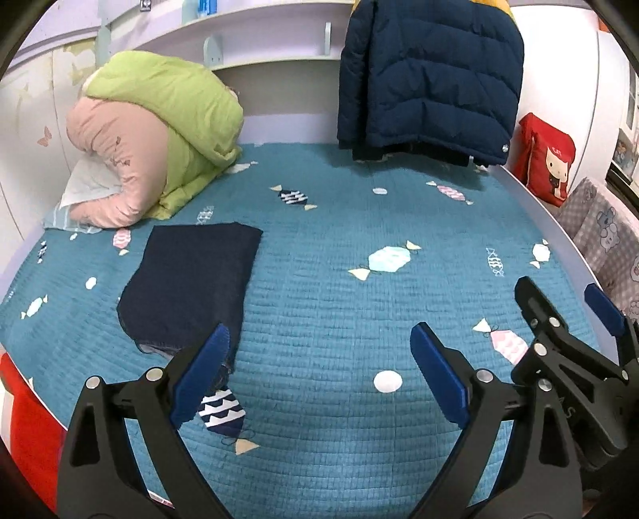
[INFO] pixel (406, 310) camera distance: 0.397 meters
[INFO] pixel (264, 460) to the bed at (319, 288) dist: 0.295 meters
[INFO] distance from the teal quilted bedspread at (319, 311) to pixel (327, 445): 0.211 meters
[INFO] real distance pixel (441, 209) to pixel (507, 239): 0.220 meters
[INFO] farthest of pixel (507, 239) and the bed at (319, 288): Pixel (507, 239)
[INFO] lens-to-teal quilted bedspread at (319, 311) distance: 0.395 meters
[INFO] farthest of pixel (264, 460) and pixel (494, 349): Pixel (494, 349)
